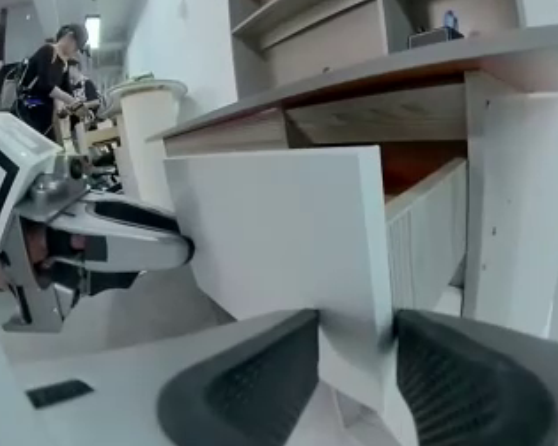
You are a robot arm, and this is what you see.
Query: Okay, point (204, 177) versus point (259, 98): which one's closer to the camera?
Result: Point (204, 177)
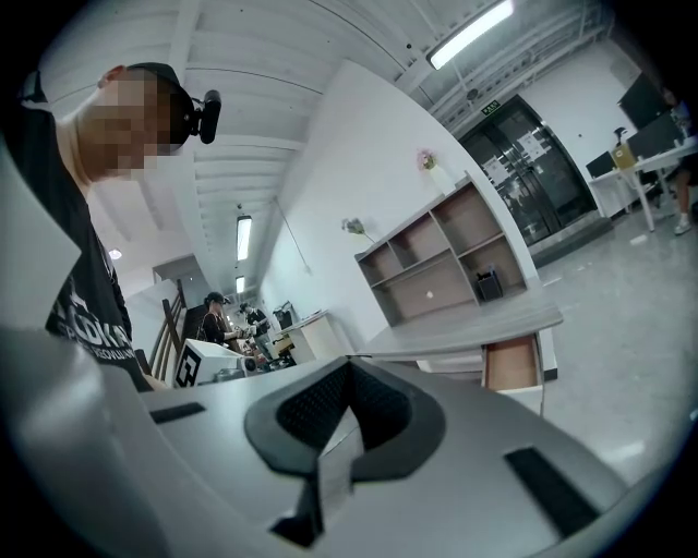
Query: Okay, point (216, 231) versus point (356, 349): which one's closer to the camera?
Result: Point (356, 349)
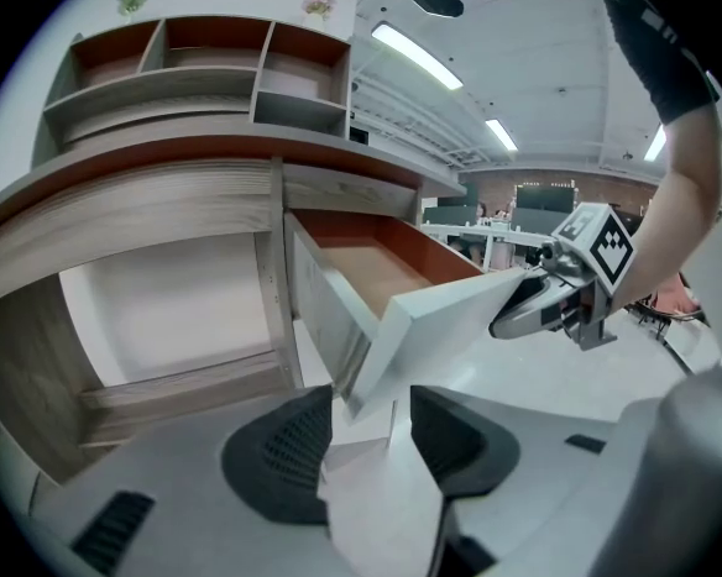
Query: Okay, point (477, 253) versus point (228, 350): which one's closer to the camera?
Result: Point (228, 350)
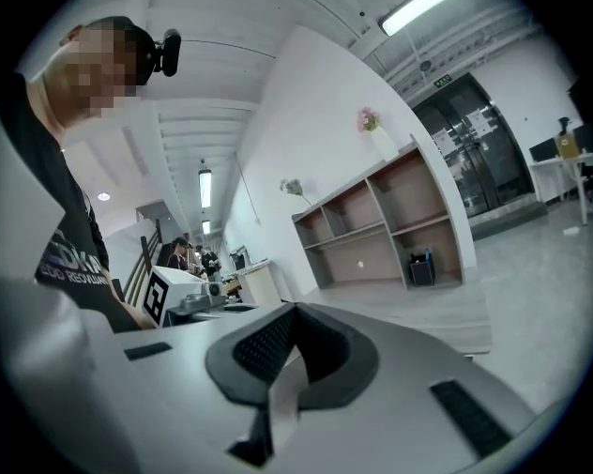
Query: Okay, point (406, 146) versus point (294, 207): which one's closer to the camera?
Result: Point (406, 146)
